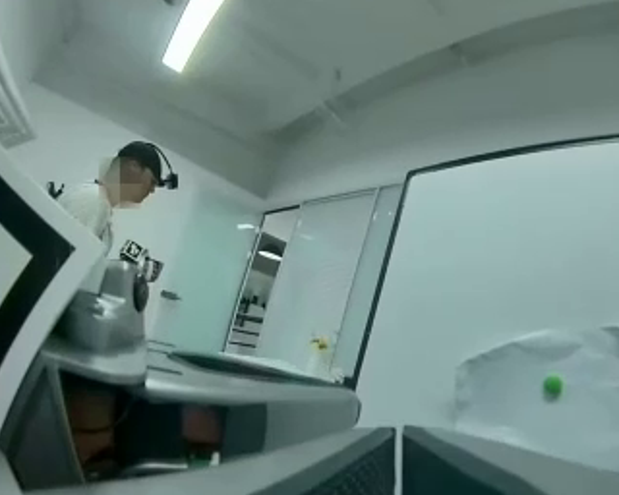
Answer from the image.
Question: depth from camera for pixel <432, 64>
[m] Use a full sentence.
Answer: The distance from the camera to pixel <432, 64> is 2.27 metres.

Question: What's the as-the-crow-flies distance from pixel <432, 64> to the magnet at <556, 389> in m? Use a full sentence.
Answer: In the real scene, pixel <432, 64> and the magnet at <556, 389> are separated by 2.80 metres, point to point.

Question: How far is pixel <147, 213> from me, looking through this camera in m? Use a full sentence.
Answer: The distance from the camera to pixel <147, 213> is 3.42 metres.

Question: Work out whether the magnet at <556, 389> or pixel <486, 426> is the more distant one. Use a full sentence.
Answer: Between the magnet at <556, 389> and pixel <486, 426>, the object deeper in the scene is pixel <486, 426>.

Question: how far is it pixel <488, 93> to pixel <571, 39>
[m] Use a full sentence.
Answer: Pixel <488, 93> and pixel <571, 39> are 0.76 metres apart.

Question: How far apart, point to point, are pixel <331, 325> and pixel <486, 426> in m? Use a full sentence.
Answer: Between pixel <331, 325> and pixel <486, 426>, the distance is 1.96 metres.

